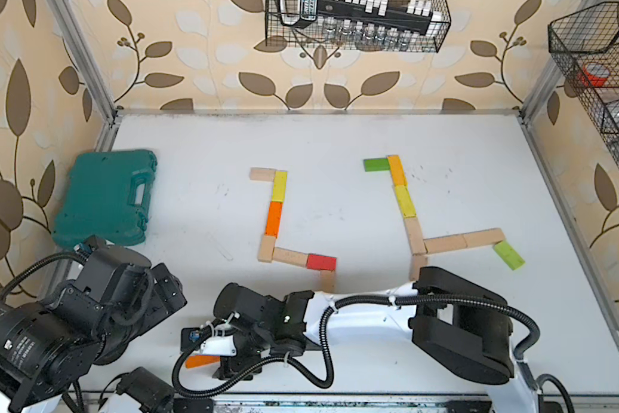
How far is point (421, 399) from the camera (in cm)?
78.1
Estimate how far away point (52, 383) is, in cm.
39.8
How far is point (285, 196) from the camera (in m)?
1.052
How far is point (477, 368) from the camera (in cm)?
47.1
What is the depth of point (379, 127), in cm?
121.8
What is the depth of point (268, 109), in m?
1.253
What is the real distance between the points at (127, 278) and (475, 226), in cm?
79.6
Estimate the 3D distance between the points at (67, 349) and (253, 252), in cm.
56.7
